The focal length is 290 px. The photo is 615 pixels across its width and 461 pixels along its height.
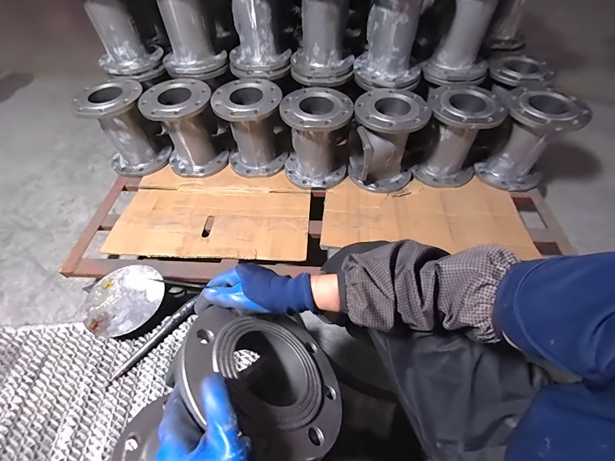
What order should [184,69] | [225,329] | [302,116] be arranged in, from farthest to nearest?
[184,69] → [302,116] → [225,329]

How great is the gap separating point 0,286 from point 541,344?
1356 mm

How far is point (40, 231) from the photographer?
1.06 metres

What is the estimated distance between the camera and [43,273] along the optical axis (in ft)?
3.13

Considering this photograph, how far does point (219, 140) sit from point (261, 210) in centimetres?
39.1

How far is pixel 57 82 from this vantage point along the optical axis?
74.04 inches

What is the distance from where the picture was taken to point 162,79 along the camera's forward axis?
103.5 cm

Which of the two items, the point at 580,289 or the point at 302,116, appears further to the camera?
the point at 302,116

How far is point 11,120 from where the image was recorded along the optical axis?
1.51 meters

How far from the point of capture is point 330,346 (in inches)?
31.56

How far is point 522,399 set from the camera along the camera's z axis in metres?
0.37

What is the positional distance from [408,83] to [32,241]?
4.603 ft

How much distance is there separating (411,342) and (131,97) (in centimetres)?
100.2

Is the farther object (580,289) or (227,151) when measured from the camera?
(227,151)

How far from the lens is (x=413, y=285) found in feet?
1.12

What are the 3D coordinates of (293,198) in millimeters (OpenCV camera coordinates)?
(-45, -106, 963)

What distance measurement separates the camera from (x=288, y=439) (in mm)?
294

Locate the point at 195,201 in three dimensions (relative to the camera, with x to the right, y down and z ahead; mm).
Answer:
(-370, -98, 959)

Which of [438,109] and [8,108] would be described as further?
[8,108]

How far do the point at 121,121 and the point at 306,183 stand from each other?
2.008 feet

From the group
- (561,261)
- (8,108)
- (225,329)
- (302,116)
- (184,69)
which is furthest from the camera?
(8,108)

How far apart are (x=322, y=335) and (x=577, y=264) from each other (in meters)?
0.67

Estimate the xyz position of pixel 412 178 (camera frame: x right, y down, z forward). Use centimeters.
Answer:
(36.3, -18.0, 100.3)
